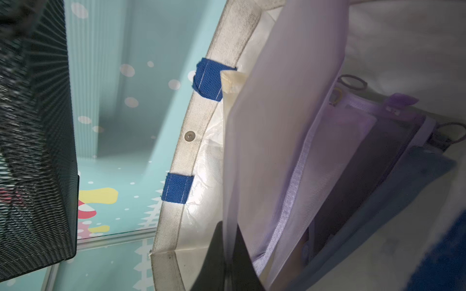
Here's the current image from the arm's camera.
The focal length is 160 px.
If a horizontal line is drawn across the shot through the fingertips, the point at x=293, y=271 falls below it.
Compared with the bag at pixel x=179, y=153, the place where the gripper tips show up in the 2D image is lower.
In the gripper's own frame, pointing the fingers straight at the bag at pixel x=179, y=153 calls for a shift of 67 millimeters left and 21 millimeters down.
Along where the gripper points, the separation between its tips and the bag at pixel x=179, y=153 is 123 millimeters.
